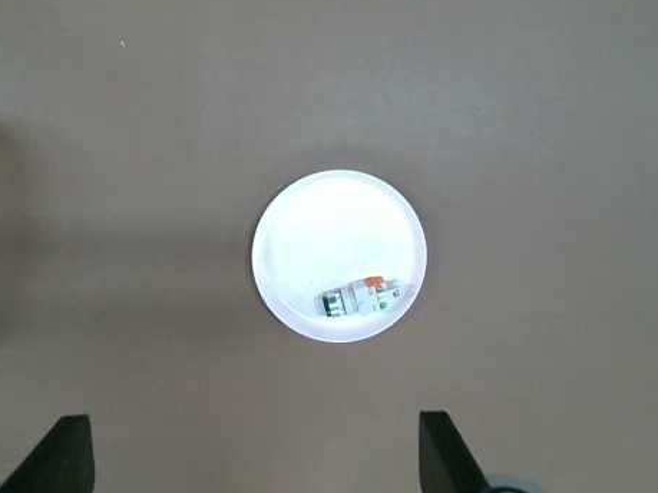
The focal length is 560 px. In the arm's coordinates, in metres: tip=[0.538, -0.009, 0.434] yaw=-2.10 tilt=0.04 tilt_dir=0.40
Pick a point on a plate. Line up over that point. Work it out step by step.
Plate: pixel (339, 227)
Going straight down, the gripper lands at: (291, 239)
Offset right in the image ~ 0.051 m
Offset up in the image ~ 0.014 m
Image right, in the arm's axes = (cos(yaw), sin(yaw)) = (cos(-2.10), sin(-2.10)) = (-0.505, -0.863)
Image up, in the arm's axes = (-sin(yaw), cos(yaw)) = (0.863, -0.505)
Move = offset right * image right + offset up * image up = 0.051 * (-0.505, -0.863) + 0.014 * (0.863, -0.505) = (-0.014, -0.051) m
New position = tip + move = (0.538, -0.009) + (-0.014, -0.051) = (0.524, -0.060) m
Distance to move = sqrt((-0.014)**2 + (-0.051)**2) = 0.053 m
Lined up before moving (within 0.02 m)? 0.053 >= 0.02, so no
